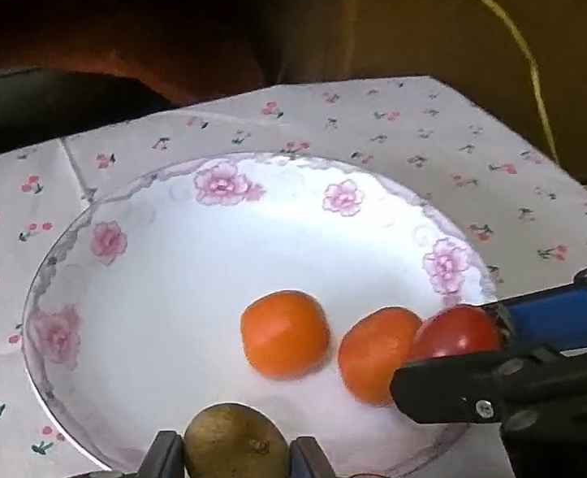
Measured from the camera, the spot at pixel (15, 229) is 301mm away.
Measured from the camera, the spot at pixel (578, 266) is 300mm away.
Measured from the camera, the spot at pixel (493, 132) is 404mm away.
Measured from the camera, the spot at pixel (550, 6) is 491mm away.
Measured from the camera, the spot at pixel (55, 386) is 193mm away.
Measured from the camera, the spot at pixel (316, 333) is 221mm away.
